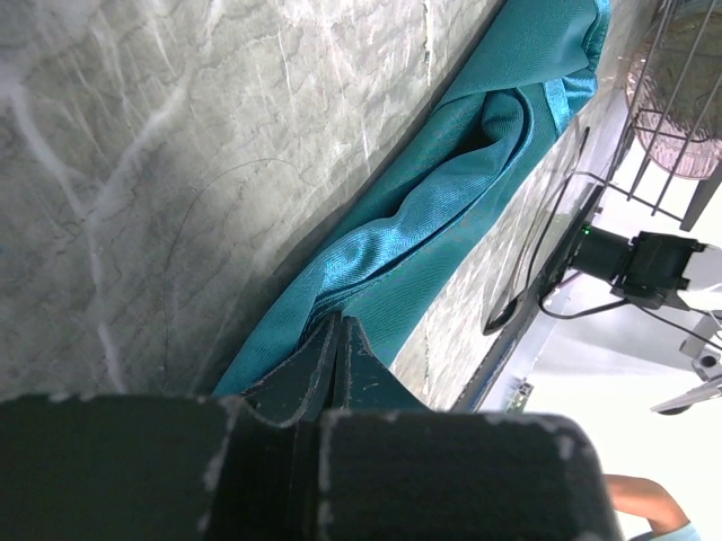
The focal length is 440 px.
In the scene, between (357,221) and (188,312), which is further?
(357,221)

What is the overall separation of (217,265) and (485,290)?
0.262 meters

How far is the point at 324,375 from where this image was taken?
0.092 m

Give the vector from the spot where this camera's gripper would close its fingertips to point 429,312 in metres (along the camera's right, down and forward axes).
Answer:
(0.045, 0.004, 0.096)

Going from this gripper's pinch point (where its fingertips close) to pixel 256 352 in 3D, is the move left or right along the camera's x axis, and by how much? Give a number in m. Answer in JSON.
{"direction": "left", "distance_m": 0.021}

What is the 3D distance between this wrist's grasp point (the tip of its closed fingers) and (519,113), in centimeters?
9.6

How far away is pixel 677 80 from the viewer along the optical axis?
1.309 feet

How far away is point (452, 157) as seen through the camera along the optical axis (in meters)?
0.155

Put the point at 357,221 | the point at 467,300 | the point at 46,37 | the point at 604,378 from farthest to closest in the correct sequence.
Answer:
the point at 604,378 > the point at 467,300 > the point at 357,221 > the point at 46,37

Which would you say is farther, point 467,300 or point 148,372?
point 467,300

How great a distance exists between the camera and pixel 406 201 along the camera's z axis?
138 millimetres

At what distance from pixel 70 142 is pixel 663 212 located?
1.838 ft

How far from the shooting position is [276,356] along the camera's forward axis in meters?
0.118

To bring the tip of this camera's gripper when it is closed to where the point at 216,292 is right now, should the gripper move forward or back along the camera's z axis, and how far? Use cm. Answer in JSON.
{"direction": "back", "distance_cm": 4.2}

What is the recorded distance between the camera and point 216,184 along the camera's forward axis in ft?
0.308

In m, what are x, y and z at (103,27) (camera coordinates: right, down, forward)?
(-0.038, -0.037, 0.065)

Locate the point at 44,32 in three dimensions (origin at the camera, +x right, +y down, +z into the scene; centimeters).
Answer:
(-4.3, -3.3, 6.0)

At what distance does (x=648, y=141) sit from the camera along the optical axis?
1.476 feet

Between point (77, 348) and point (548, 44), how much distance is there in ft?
0.562

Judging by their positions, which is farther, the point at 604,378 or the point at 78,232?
the point at 604,378

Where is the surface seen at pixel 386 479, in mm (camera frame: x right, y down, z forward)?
(2, 14, 30)

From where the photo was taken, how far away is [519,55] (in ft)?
0.501

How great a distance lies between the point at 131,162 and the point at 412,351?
19.6cm

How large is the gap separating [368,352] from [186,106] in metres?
0.066

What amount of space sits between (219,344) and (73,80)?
69mm

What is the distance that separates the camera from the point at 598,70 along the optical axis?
13.36 inches

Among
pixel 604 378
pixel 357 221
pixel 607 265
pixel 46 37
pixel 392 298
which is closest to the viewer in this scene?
pixel 46 37
